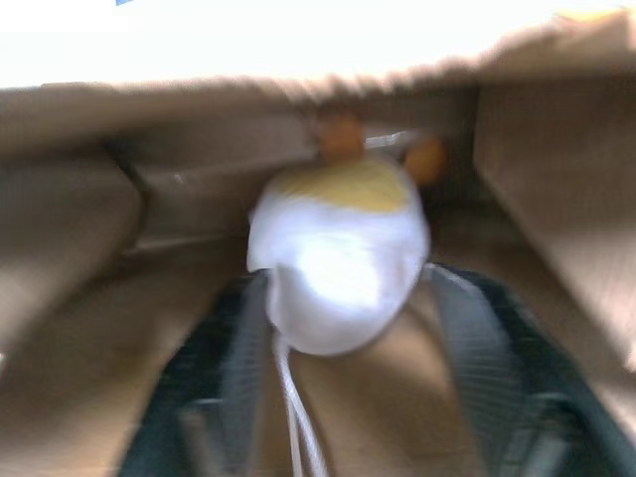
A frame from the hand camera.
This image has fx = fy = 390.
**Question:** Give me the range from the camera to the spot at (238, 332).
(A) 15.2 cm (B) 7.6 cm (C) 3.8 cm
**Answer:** (B)

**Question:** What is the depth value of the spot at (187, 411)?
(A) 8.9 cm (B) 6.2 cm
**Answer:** (B)

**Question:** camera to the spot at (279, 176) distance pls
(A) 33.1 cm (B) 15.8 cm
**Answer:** (B)

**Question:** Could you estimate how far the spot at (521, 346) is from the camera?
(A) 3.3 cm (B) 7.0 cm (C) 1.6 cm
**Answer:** (B)

